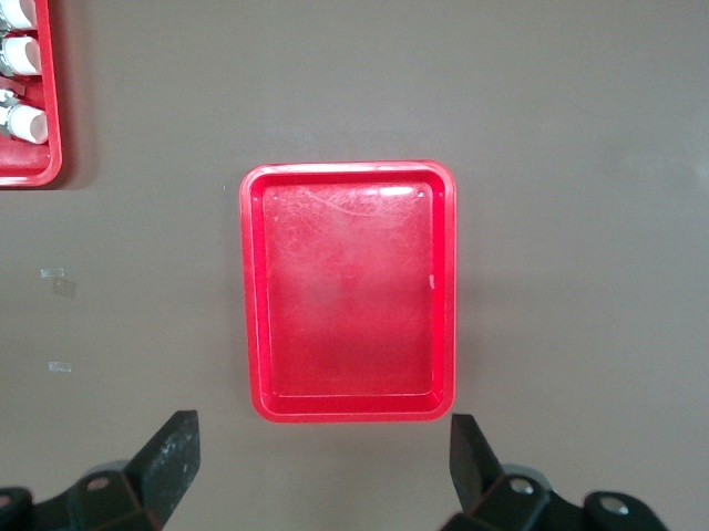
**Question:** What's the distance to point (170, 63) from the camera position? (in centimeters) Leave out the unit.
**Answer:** 53.9

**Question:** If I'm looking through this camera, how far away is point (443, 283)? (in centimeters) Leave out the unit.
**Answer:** 54.9

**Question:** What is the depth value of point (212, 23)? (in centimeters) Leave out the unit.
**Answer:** 53.2

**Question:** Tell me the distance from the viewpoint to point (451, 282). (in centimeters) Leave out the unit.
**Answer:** 54.5

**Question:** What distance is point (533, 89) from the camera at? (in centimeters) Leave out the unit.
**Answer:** 53.5

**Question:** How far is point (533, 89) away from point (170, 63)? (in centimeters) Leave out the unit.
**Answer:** 46.0

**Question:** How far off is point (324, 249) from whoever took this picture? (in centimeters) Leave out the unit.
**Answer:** 56.3

